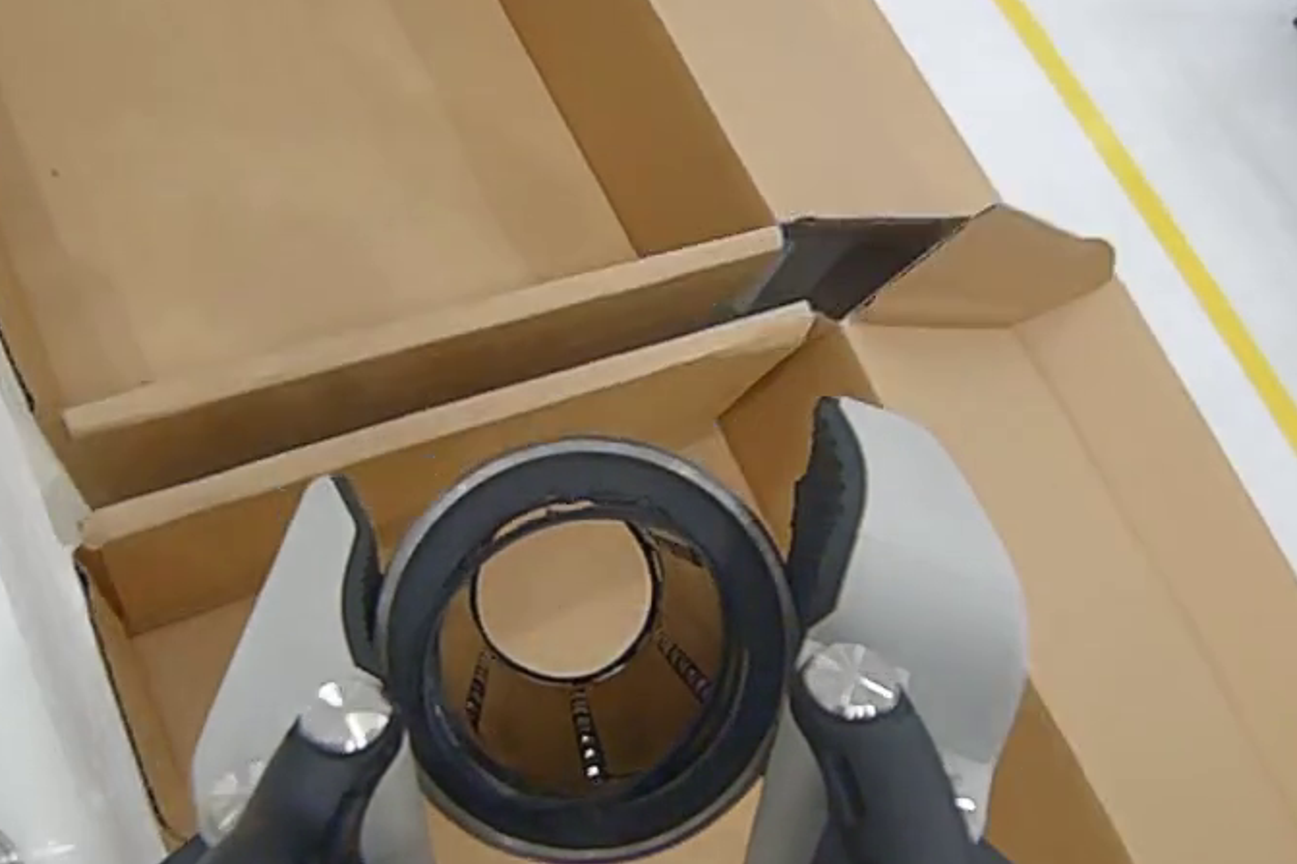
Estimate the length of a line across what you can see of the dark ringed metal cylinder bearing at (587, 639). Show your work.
Actual size ≈ 5.1 cm
Endpoints: (518, 453), (666, 850)
Size in the image = √((666 - 518)² + (850 - 453)²) = 424 px
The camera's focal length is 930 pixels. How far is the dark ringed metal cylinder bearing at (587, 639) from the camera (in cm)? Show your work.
Depth = focal length × actual size / size in the image = 930 × 5.1 / 424 = 11.2 cm
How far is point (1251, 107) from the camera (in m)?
2.014
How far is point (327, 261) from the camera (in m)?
0.305
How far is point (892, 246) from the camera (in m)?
0.301
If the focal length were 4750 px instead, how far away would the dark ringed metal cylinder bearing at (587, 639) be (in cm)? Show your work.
Depth = focal length × actual size / size in the image = 4750 × 5.1 / 424 = 57.1 cm
